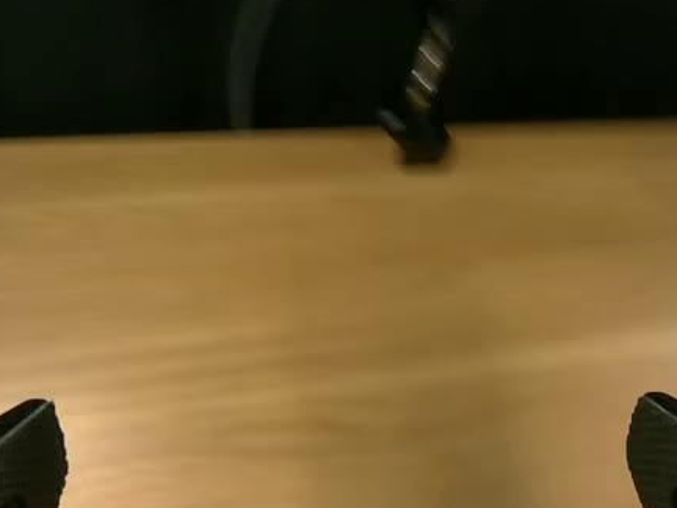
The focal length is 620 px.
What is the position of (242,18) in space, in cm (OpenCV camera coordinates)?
(-9.2, -22.4, 56.8)

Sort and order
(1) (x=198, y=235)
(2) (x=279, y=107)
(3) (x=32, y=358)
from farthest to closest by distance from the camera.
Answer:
(2) (x=279, y=107), (1) (x=198, y=235), (3) (x=32, y=358)

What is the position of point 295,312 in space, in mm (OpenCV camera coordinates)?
(-33, 44, 466)

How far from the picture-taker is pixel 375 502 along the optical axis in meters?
0.403

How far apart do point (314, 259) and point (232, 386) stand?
0.396 feet

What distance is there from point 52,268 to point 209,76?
266mm

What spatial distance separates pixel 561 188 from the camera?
57.7 cm

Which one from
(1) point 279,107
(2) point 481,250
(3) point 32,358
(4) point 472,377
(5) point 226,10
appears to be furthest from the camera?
(1) point 279,107

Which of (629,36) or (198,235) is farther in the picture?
(629,36)

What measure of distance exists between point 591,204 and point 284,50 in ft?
1.094

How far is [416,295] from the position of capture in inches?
19.32

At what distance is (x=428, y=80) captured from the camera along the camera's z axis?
0.530 metres

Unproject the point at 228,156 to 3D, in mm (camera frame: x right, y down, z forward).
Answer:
(-98, -87, 538)

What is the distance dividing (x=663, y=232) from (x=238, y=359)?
40.4cm

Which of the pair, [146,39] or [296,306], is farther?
[146,39]

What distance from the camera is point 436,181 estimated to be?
1.831 feet

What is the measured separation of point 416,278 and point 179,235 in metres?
0.192

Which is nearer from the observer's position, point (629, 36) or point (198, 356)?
point (198, 356)

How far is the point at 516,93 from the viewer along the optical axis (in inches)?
28.58

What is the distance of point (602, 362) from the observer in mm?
482

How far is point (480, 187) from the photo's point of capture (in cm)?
56.3

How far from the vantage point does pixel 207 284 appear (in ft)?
1.538

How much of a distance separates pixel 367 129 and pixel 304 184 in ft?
0.331
